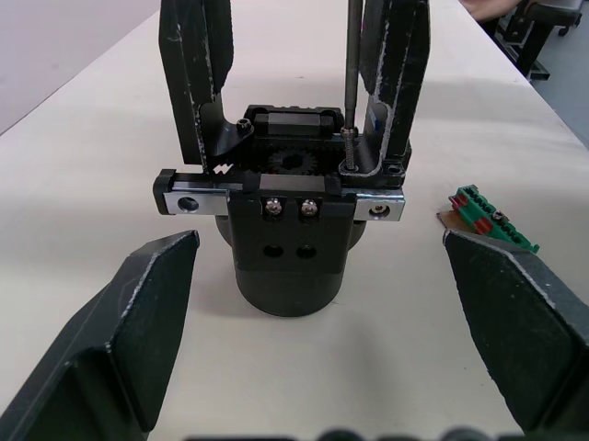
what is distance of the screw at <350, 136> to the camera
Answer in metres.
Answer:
approx. 0.11m
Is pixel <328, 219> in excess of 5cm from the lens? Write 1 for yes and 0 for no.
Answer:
1
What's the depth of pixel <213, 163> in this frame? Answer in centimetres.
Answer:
approx. 11cm
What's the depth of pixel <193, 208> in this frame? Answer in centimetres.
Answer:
approx. 11cm
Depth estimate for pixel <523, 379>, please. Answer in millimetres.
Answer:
approx. 69mm
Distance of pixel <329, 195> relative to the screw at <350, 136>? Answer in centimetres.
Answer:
approx. 3cm
